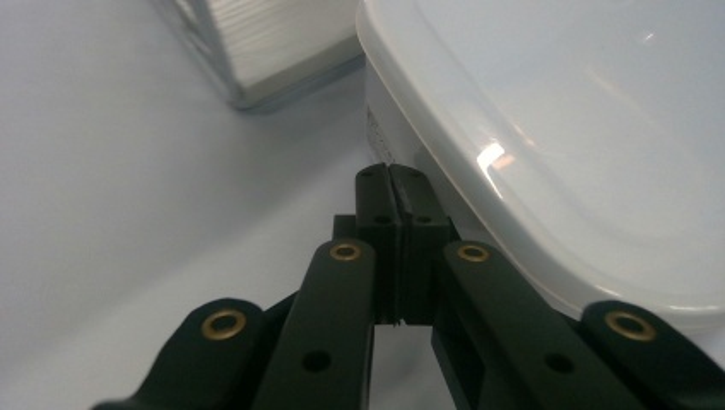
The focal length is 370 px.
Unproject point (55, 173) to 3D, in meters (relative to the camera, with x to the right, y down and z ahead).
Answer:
(-0.115, -0.012, 0.139)

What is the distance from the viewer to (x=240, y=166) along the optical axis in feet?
0.468

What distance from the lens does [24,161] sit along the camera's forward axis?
5.54 inches

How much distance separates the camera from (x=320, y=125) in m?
0.153

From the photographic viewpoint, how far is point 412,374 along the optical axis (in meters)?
0.111

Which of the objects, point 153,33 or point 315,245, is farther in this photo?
point 153,33

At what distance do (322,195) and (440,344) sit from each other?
74mm

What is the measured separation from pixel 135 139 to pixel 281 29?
75 mm

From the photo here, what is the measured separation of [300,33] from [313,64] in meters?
0.016

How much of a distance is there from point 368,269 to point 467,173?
0.036 metres

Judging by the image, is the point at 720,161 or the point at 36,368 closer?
the point at 36,368

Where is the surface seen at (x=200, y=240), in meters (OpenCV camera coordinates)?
(-0.056, 0.013, 0.129)

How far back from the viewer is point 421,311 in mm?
85

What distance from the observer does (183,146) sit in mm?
146

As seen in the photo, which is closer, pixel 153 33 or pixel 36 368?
pixel 36 368

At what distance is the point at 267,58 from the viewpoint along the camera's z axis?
15.0 centimetres

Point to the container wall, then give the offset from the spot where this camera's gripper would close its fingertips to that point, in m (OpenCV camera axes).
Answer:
(389,120), offset (-0.002, -0.032, -0.002)

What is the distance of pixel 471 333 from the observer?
0.207ft
